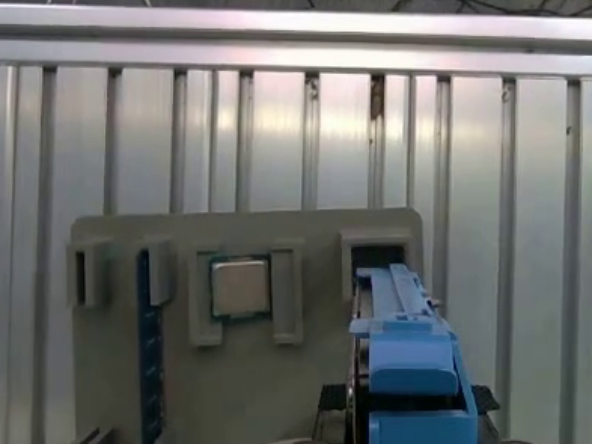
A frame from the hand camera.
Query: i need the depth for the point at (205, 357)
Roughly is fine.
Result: The point at (205, 357) sits about 0.37 m away.
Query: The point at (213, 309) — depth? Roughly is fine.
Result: Roughly 0.35 m.
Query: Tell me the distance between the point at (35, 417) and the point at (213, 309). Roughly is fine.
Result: That's roughly 0.13 m.
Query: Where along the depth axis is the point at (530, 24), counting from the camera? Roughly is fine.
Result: I'd estimate 0.34 m.
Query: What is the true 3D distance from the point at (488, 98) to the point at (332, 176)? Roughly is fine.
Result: Best guess: 0.11 m.
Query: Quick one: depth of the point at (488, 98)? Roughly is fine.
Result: Its depth is about 0.35 m.
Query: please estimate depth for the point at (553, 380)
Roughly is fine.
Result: Depth: 0.35 m.
